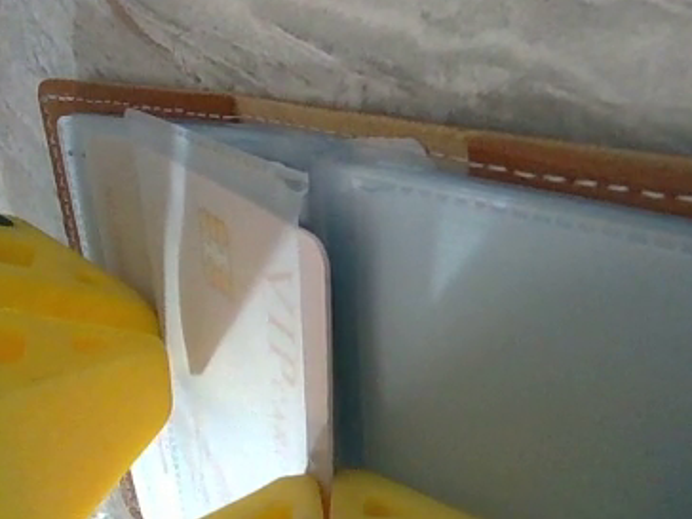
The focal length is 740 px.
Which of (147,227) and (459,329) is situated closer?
(459,329)

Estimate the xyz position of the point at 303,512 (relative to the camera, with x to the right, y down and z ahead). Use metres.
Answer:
(-0.005, 0.027, 0.080)

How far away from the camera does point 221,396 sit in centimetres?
11.1

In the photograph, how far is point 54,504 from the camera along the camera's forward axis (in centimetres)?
10.3

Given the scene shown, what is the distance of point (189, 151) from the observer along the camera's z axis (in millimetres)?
101

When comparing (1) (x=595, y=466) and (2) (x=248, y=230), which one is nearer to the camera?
(1) (x=595, y=466)

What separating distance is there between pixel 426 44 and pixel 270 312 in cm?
3.7

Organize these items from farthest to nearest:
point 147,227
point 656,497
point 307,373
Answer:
point 147,227 > point 307,373 > point 656,497

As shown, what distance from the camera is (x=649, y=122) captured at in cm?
6.6

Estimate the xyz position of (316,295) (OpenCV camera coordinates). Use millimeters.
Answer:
(-3, 4, 82)

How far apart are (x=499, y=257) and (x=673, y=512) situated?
0.027 m

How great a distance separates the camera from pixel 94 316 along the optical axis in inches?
4.98

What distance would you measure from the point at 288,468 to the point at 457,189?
0.154ft

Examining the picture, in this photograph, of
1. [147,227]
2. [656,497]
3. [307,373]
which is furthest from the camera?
[147,227]

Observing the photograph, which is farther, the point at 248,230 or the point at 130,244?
the point at 130,244

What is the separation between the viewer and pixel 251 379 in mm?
101

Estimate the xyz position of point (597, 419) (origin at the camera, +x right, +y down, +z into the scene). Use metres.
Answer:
(0.023, 0.014, 0.068)

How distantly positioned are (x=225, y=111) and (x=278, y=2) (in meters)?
0.021

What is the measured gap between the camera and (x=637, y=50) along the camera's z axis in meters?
0.064

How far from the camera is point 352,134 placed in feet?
0.298

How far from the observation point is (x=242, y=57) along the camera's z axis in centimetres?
10.3
